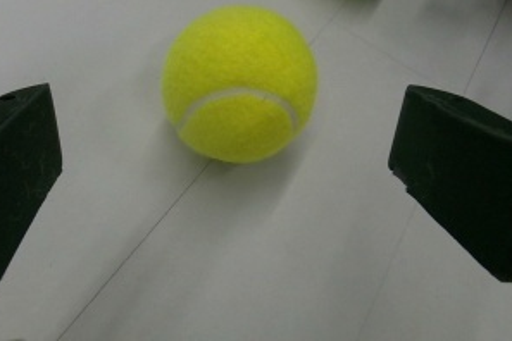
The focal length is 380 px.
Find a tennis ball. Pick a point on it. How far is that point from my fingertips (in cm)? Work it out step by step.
Where the fingertips would meet: at (218, 118), depth ≈ 10.8 cm
Tennis ball: at (238, 80), depth ≈ 13.2 cm
Ahead = object depth − fingertip depth = 13.2 − 10.8 = 2.4 cm
Right of the fingertips ≈ 0.8 cm
Down from the fingertips ≈ -1.5 cm
Distance = √(ahead² + right² + down²) = √(2.4² + 0.8² + (-1.5)²) = 2.9 cm
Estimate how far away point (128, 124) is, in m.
0.18
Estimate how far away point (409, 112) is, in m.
0.09
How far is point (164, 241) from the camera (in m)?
0.16
